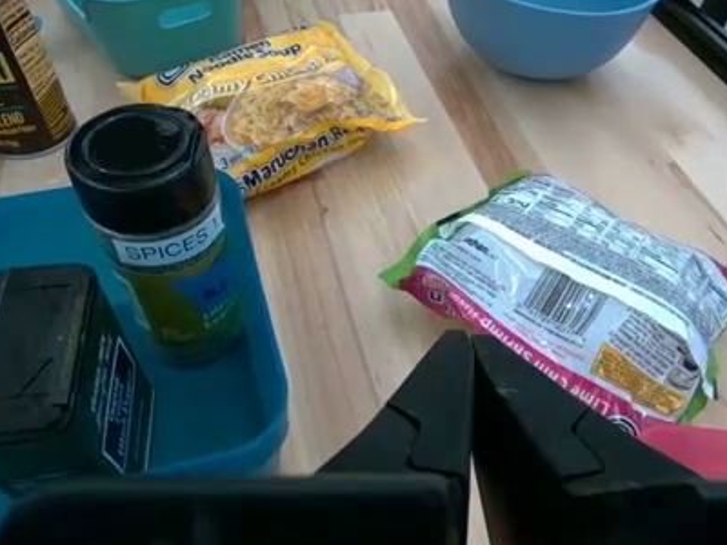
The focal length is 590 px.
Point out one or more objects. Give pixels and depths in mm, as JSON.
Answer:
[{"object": "spice bottle", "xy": [162, 226], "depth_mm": 200}, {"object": "green-edged ramen pack", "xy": [589, 291], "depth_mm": 246}, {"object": "dark box", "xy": [42, 373], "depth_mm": 171}]

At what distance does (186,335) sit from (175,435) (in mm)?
40

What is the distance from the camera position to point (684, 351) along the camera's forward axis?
0.760 ft

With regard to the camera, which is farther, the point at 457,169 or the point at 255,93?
the point at 457,169

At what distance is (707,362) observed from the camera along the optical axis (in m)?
0.236

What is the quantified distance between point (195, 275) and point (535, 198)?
15.9cm

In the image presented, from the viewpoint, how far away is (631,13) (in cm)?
34.3

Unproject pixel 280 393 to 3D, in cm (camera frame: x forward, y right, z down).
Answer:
(18.9, -2.5, 3.8)

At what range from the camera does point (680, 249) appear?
0.263 m

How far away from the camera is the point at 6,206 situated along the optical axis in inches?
9.34

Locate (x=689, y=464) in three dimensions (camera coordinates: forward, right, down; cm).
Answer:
(18.4, 10.6, 6.2)

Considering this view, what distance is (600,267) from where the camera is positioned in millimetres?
250

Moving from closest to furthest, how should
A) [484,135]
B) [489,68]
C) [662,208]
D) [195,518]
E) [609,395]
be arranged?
[195,518], [609,395], [662,208], [484,135], [489,68]

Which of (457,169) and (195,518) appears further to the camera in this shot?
(457,169)

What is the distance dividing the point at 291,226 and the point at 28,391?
0.171 m

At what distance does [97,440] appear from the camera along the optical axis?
0.185 meters

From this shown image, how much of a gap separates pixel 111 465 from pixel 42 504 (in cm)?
17.5

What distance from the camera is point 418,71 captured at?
415mm
